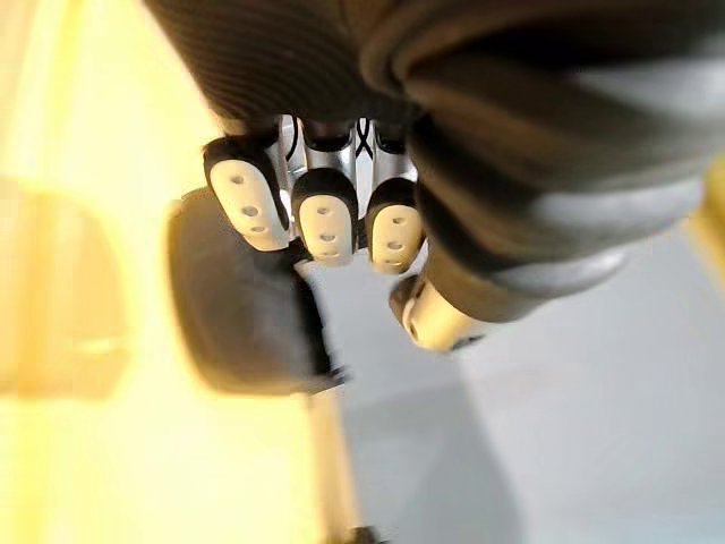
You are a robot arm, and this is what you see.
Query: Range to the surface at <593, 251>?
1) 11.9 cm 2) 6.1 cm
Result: 2
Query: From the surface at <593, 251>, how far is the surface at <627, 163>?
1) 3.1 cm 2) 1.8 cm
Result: 2
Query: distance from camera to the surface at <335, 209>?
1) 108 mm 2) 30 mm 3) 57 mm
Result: 1
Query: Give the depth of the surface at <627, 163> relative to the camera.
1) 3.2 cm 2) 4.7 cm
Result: 2
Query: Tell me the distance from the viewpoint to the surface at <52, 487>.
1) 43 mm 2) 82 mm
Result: 2
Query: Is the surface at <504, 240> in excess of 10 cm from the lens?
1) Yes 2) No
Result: 2
